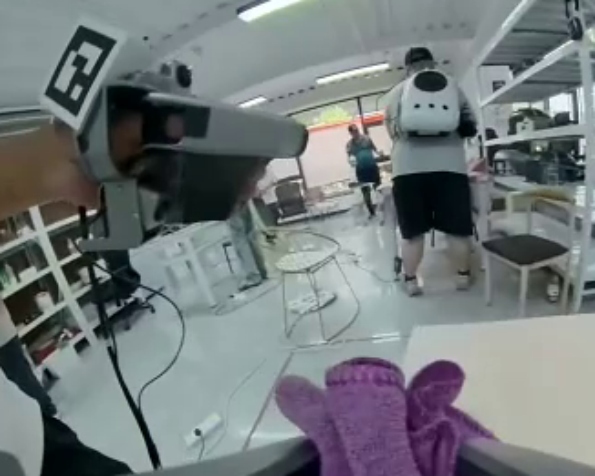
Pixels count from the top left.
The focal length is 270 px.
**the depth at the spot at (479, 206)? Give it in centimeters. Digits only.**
178.5

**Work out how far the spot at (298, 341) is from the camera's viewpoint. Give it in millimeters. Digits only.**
1740

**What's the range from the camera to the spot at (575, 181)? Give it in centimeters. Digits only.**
142.3

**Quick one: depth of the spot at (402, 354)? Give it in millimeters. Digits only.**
1271

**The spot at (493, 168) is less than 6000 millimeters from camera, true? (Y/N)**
Y

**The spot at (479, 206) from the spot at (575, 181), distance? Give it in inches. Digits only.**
32.7

